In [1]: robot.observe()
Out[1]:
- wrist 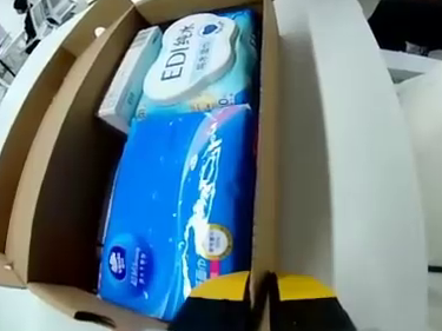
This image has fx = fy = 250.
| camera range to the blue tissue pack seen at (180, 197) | 5.4 in. |
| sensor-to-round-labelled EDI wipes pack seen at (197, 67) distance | 6.9 in. |
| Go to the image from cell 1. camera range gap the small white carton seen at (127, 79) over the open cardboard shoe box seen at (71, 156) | 1.1 in. |
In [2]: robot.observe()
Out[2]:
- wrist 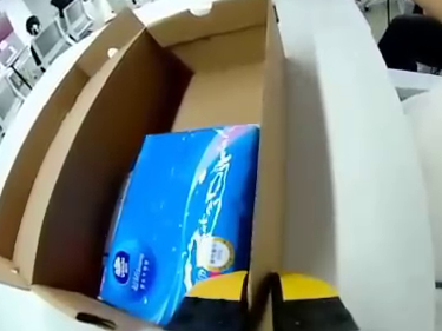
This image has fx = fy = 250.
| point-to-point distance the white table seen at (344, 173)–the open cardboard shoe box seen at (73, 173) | 9.0 in. |
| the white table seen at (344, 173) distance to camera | 7.3 in. |
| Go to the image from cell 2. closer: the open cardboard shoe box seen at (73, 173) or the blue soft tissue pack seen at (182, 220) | The blue soft tissue pack. |
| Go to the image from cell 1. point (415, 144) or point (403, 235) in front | Point (403, 235). |
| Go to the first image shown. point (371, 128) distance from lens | 6.8 in. |
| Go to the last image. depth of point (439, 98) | 6.7 in. |
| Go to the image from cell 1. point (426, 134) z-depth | 6.0 in. |
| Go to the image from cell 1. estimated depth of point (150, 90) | 7.3 in. |
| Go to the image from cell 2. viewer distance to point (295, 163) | 8.2 in. |
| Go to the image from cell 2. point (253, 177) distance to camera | 6.1 in. |
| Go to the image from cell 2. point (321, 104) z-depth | 9.1 in. |
